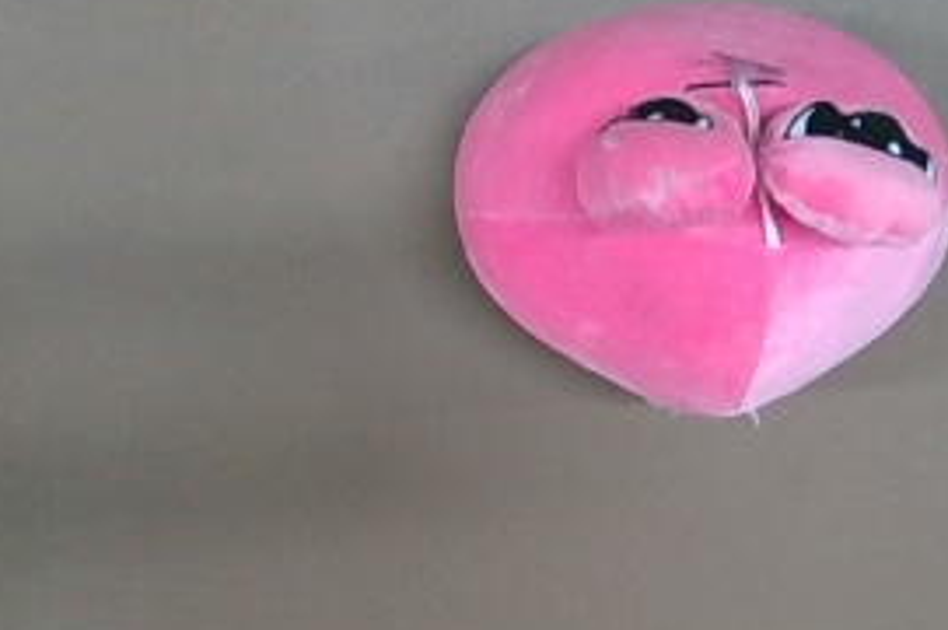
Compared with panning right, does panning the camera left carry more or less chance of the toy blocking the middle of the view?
Less.
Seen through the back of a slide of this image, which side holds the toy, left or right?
Left.
